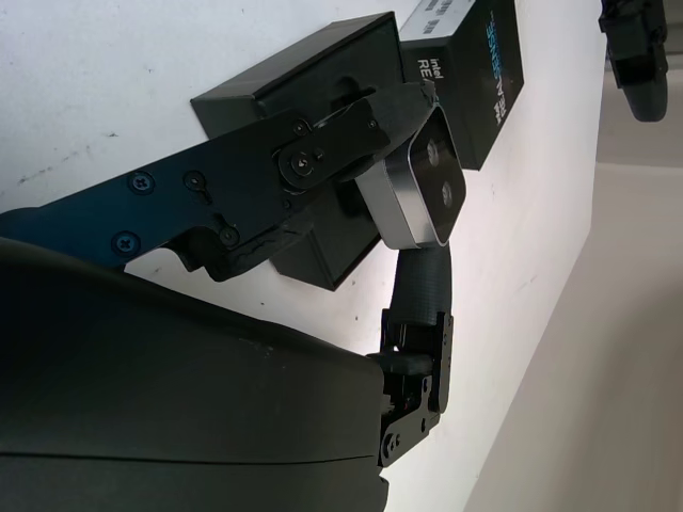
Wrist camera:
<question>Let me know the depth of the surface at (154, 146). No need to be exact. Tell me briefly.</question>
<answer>The surface at (154, 146) sits 5 in from the camera.</answer>
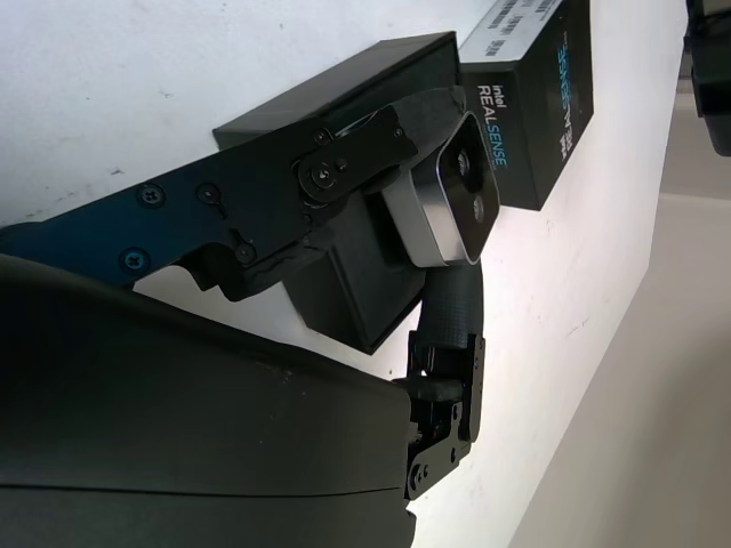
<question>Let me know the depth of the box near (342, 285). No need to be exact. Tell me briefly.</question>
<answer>The box near (342, 285) sits 6 in from the camera.</answer>
